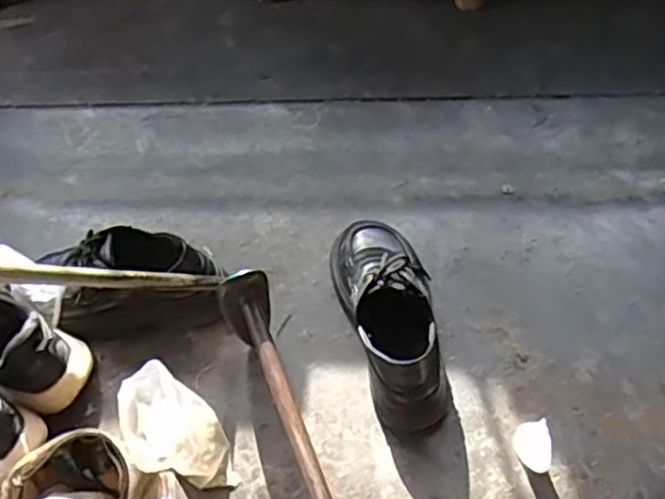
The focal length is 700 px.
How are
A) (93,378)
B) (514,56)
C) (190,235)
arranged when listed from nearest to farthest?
1. (93,378)
2. (190,235)
3. (514,56)

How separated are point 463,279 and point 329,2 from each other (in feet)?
1.633

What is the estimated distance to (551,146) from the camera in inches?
35.82

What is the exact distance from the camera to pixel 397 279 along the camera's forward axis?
713 millimetres

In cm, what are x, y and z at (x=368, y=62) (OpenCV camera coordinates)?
(5.2, -26.9, 101.2)

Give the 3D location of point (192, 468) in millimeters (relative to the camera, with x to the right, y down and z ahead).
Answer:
(-139, 218, 700)

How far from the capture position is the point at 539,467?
0.702 meters

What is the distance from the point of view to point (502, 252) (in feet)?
2.778

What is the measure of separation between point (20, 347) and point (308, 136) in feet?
1.467

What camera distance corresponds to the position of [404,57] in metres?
1.005

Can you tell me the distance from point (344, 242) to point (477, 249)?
0.166 m

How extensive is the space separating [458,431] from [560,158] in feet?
1.267

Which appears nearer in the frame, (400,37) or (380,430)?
(380,430)

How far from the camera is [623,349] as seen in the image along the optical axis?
2.512 feet

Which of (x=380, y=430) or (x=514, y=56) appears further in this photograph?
(x=514, y=56)

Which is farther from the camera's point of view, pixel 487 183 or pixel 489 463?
pixel 487 183

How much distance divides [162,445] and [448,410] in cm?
29.9

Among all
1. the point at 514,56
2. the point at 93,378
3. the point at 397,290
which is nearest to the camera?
the point at 397,290

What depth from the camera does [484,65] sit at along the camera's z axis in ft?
3.242

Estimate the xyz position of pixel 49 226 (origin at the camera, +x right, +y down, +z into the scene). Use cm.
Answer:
(-36.5, -3.0, 90.5)

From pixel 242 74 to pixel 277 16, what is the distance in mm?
119

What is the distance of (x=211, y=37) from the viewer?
3.443ft

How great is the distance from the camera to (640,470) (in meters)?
0.695
